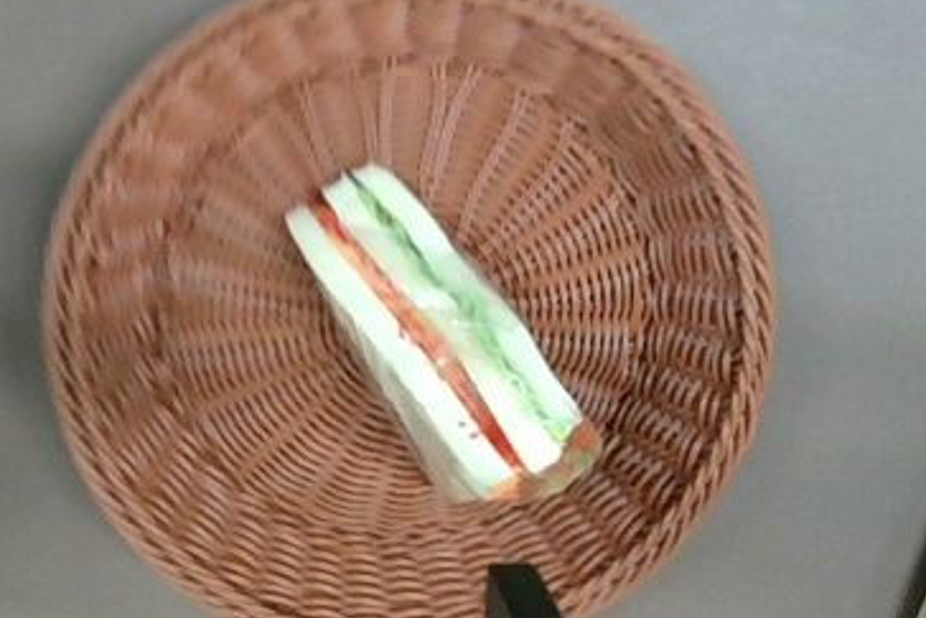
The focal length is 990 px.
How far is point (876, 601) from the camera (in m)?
0.49
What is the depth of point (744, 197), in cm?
38.7
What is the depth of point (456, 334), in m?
0.35
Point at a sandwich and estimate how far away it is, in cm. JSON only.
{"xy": [494, 423], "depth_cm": 33.0}
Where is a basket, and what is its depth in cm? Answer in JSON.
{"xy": [232, 441], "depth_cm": 45.1}
